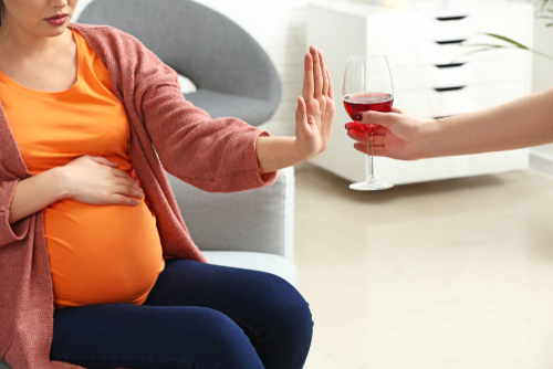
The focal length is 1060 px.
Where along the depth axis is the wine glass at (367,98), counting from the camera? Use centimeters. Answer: 171.0 centimeters
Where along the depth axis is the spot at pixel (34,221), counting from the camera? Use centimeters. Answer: 172.8 centimeters
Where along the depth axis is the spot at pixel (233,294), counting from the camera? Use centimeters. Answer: 177.7 centimeters
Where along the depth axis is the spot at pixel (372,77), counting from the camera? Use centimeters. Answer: 169.9 centimeters
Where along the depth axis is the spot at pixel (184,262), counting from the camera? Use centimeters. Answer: 187.7 centimeters
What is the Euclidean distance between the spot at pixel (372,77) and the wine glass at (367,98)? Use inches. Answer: 1.4 inches
